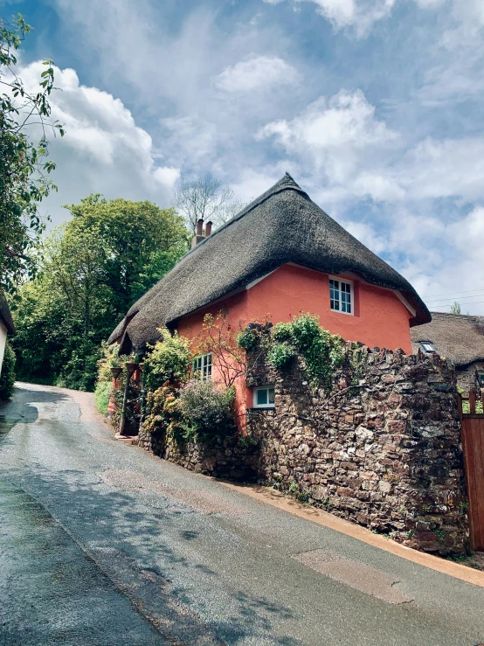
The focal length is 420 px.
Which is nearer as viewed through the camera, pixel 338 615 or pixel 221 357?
pixel 338 615

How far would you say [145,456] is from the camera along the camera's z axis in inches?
430

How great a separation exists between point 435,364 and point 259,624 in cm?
438

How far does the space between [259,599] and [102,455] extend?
279 inches

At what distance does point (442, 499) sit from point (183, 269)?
39.3ft

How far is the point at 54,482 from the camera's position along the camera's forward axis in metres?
7.40

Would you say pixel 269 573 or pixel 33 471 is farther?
pixel 33 471

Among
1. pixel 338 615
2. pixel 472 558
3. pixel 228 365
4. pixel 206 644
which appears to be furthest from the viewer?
pixel 228 365

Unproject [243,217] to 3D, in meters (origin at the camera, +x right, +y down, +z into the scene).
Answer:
(0.05, -3.75, 14.98)

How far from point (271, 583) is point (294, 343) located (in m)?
4.79

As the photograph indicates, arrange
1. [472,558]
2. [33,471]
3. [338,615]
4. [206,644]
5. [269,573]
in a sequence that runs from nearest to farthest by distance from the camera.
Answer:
[206,644]
[338,615]
[269,573]
[472,558]
[33,471]

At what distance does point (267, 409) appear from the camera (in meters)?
9.14

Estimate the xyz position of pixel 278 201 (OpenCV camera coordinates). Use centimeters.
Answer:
(109, -366, 1273)

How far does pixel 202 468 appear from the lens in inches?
378

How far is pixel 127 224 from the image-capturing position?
32438 mm

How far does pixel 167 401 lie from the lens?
419 inches

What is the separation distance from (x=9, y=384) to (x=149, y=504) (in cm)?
1626

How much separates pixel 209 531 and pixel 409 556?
2705 millimetres

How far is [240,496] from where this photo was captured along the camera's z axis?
7945 mm

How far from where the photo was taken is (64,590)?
12.4 feet

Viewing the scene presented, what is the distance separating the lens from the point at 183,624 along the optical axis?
347cm

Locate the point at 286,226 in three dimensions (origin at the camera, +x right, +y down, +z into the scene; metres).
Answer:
(1.17, -2.55, 11.23)

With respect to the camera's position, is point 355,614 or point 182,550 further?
point 182,550
